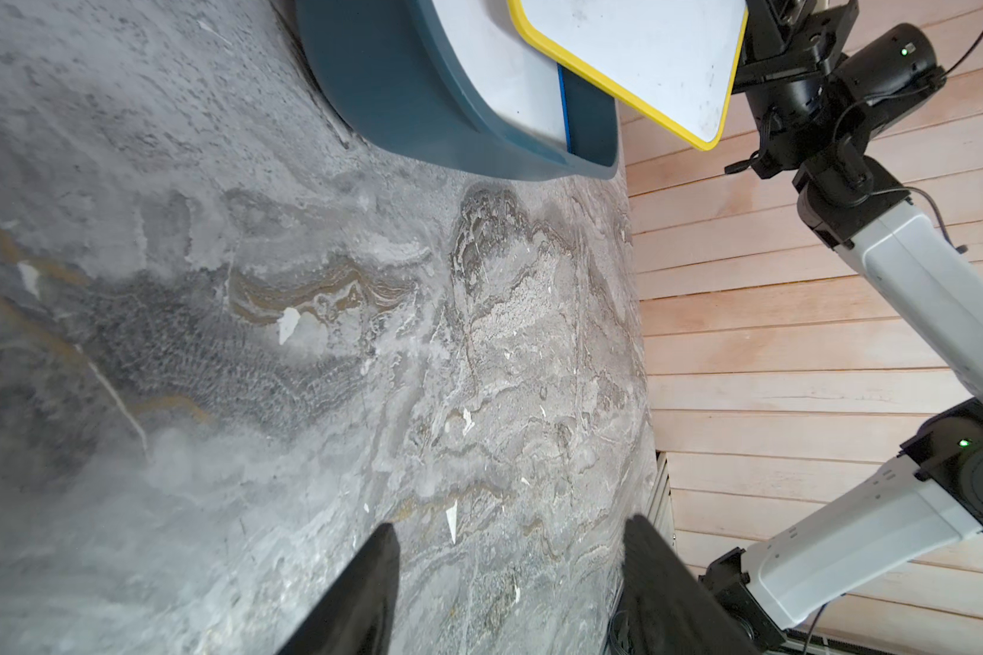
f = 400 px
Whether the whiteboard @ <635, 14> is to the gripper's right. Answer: yes
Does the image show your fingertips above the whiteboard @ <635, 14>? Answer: no
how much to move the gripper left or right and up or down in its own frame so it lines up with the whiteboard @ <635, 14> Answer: right 0.067 m, up 0.124 m
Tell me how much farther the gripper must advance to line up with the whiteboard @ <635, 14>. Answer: 0.199 m
